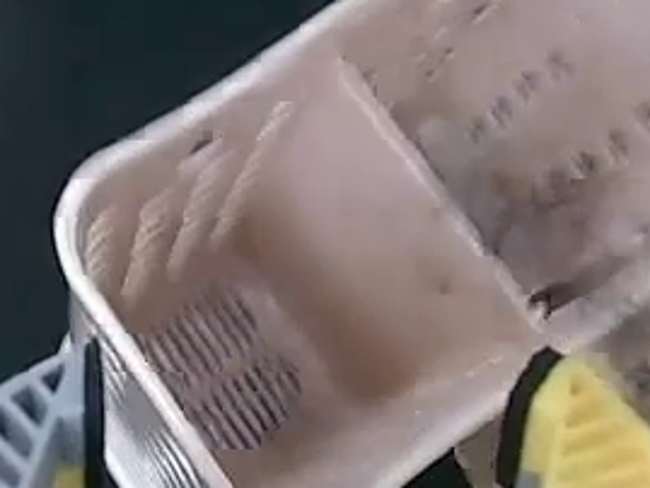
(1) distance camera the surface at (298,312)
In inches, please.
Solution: Roughly 13.6 inches
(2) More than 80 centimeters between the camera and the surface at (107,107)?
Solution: No
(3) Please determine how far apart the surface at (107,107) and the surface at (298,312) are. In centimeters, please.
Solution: Roughly 9.1 centimeters
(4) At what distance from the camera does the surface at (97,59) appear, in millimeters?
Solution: Roughly 356 millimeters
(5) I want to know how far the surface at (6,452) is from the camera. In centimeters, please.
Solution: Roughly 10.8 centimeters
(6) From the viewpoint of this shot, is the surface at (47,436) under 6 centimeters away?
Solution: No
